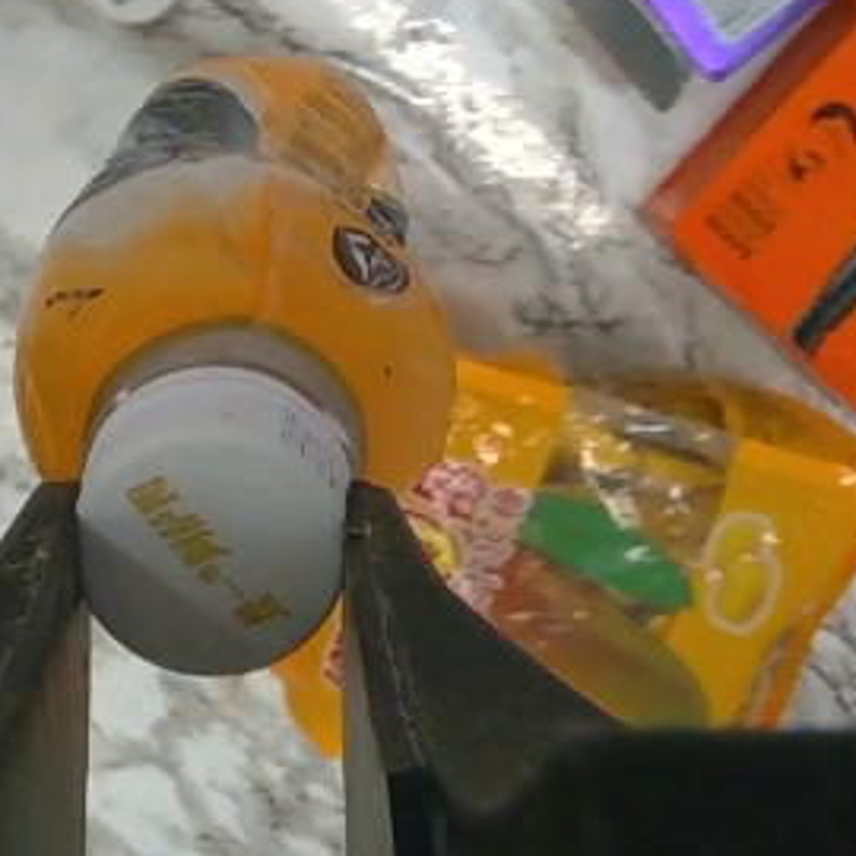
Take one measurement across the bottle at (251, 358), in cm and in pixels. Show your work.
Physical size ≈ 6.1 cm
Edges: (27, 432), (436, 298)
Size in the image = √((436 − 27)² + (432 − 298)²) = 430 px
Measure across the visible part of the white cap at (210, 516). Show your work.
Physical size ≈ 3.5 cm
Edges: (198, 674), (222, 370)
Size in the image = √((222 − 198)² + (674 − 370)²) = 305 px
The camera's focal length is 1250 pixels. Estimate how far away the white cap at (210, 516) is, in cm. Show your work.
Distance from the camera = focal length × physical size ÷ size in the image = 1250 × 3.5 ÷ 305 = 14.3 cm
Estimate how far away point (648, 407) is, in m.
0.342
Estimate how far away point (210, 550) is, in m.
0.139
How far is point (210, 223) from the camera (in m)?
0.166
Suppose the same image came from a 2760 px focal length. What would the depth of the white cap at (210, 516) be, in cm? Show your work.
Distance from the camera = focal length × physical size ÷ size in the image = 2760 × 3.5 ÷ 305 = 31.7 cm
